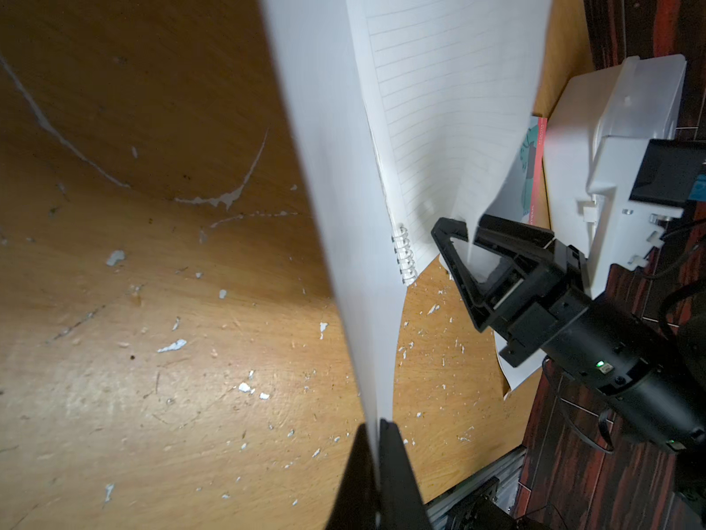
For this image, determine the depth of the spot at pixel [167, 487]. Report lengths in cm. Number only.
16.2

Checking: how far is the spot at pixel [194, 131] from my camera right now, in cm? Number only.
13.9

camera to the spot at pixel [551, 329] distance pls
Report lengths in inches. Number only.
6.5

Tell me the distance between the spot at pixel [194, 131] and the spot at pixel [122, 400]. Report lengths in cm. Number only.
11.9

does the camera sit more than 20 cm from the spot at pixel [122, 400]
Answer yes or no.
no

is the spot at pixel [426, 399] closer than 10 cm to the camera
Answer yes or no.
no

